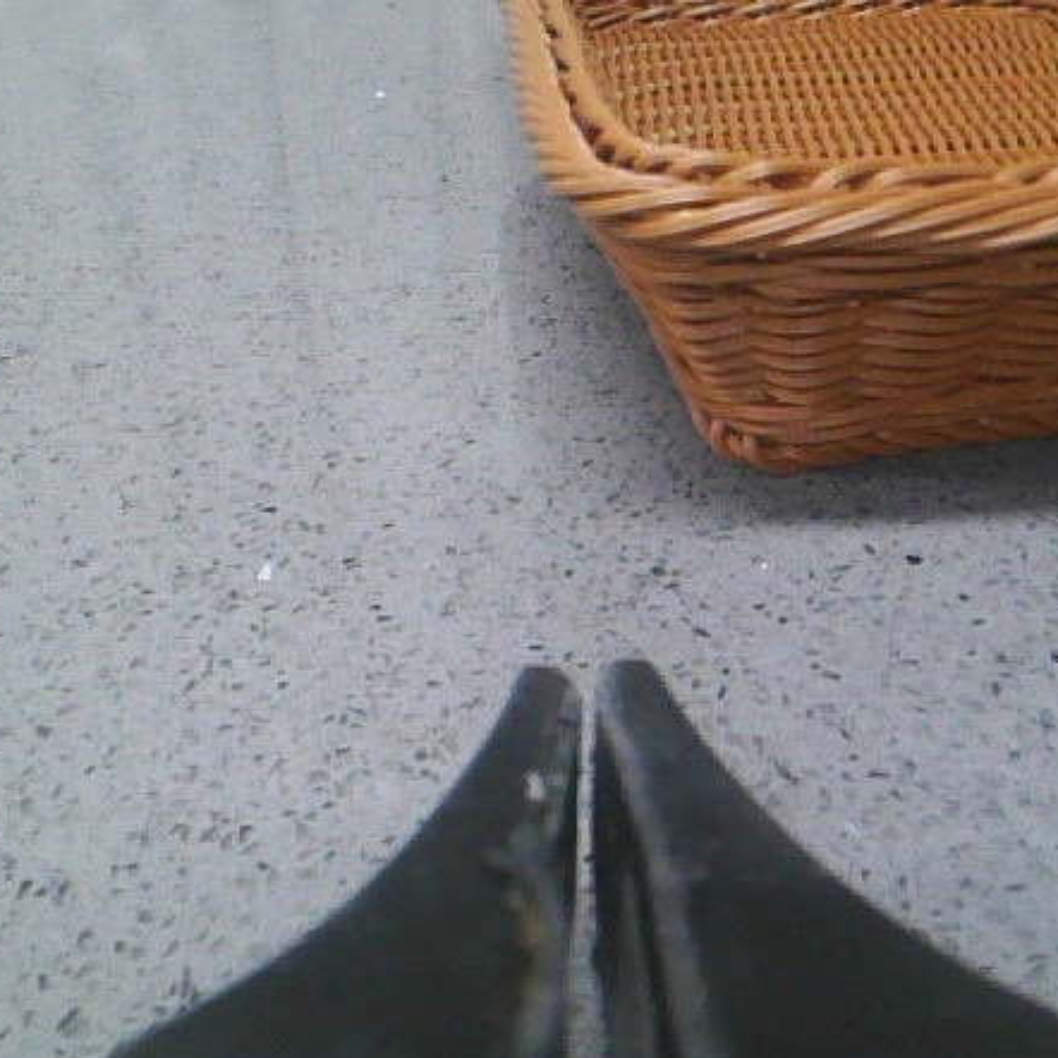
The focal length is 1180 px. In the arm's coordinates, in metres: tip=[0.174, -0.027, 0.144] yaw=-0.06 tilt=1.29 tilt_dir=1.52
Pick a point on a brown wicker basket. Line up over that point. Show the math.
Brown wicker basket: pixel (961, 300)
Where the gripper would land: (567, 1018)
Error right in the picture: about 0.061 m
Error up in the picture: about 0.093 m
Picture right, in the arm's axes = (cos(yaw), sin(yaw)) = (cos(-0.06), sin(-0.06)) = (0.998, -0.060)
Picture up, in the arm's axes = (-sin(yaw), cos(yaw)) = (0.060, 0.998)
Move = error right * picture right + error up * picture up = 0.061 * (0.998, -0.060) + 0.093 * (0.060, 0.998) = (0.066, 0.089) m
New position = tip + move = (0.174, -0.027) + (0.066, 0.089) = (0.240, 0.062) m
Length of the move = sqrt(0.066^2 + 0.089^2) = 0.111 m
Already lined up (within 0.02 m)? 0.111 >= 0.02, so no
